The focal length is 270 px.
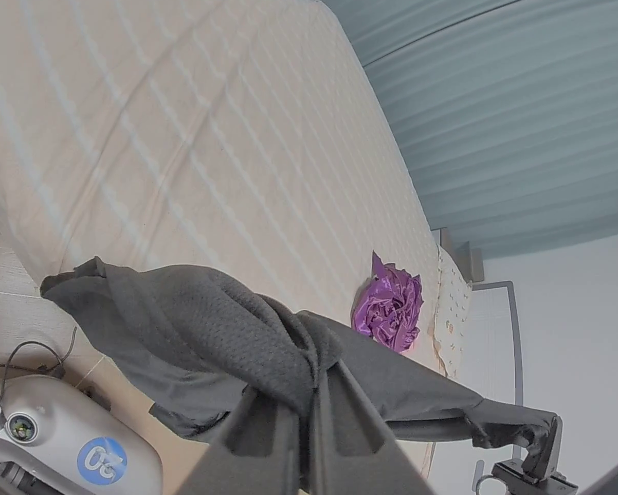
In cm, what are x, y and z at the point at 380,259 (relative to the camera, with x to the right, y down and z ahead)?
(23.6, 4.0, 87.5)

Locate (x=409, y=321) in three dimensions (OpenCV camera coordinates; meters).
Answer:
(0.312, 0.237, 0.805)

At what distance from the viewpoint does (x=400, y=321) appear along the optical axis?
2.532 ft

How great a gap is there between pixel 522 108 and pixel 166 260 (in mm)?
1862

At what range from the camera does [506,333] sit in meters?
1.389

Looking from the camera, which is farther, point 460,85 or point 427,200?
point 427,200

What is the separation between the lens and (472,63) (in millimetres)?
1147

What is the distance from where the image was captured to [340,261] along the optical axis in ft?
2.278

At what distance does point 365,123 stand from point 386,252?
53.6cm

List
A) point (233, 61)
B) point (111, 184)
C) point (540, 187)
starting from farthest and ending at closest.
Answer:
1. point (540, 187)
2. point (233, 61)
3. point (111, 184)

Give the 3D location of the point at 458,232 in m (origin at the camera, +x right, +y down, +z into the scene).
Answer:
(1.180, -0.098, 1.944)

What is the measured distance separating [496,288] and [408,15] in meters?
1.834

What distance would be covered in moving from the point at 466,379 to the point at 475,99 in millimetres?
1617

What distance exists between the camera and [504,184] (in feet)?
5.000

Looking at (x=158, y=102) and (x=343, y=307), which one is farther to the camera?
(x=343, y=307)

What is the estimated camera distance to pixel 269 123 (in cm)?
53.9

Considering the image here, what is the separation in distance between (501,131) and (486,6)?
0.733 meters

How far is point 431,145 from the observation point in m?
1.575

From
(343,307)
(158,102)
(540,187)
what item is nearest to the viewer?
(158,102)

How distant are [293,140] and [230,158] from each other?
0.213m

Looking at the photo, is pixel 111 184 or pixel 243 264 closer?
pixel 111 184

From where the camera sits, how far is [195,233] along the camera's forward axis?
37.8 cm

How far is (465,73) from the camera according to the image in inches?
47.33
